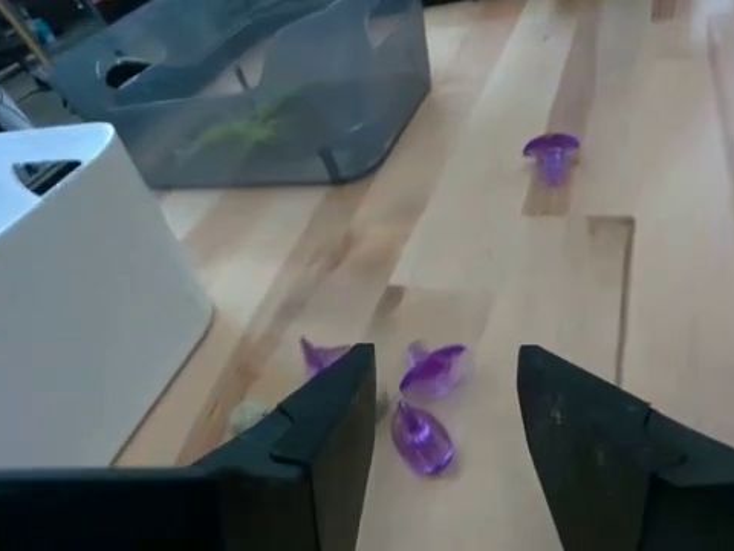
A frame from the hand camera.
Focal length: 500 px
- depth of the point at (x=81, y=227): 15.6 cm
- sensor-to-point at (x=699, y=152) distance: 19.3 cm
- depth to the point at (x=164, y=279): 18.7 cm
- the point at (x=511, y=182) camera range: 21.8 cm
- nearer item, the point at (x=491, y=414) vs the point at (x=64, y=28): The point at (x=491, y=414)
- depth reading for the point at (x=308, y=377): 17.4 cm
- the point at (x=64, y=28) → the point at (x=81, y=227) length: 463.5 cm
